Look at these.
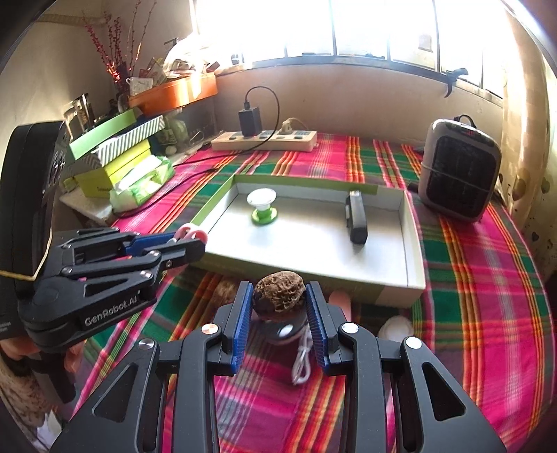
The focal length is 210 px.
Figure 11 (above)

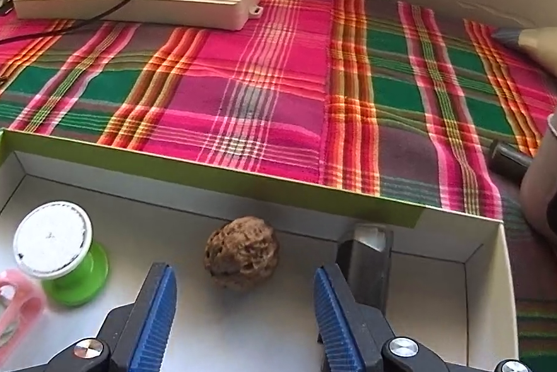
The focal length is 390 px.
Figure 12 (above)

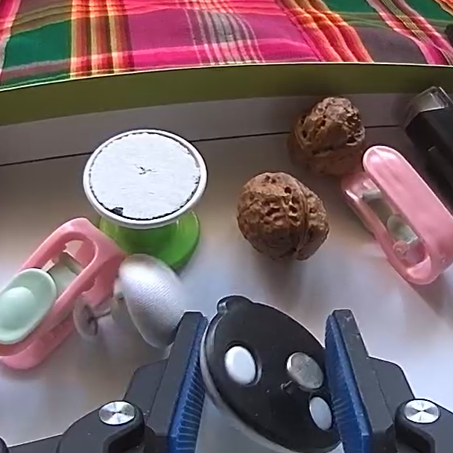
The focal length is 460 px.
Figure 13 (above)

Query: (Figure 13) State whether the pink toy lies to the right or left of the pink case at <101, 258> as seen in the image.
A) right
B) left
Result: A)
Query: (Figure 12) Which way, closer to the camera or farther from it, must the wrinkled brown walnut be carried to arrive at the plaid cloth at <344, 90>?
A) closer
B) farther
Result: B)
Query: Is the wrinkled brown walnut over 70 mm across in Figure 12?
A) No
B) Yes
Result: A)
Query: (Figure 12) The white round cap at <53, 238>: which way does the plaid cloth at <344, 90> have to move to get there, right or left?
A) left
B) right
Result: A)
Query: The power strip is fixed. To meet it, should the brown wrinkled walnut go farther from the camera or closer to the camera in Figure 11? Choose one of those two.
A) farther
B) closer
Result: A)
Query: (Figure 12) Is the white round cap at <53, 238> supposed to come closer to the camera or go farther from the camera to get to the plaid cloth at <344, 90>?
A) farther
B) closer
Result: A)
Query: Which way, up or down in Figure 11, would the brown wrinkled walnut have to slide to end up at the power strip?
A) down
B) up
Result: B)
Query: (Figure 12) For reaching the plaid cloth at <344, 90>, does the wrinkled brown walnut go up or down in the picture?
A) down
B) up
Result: B)
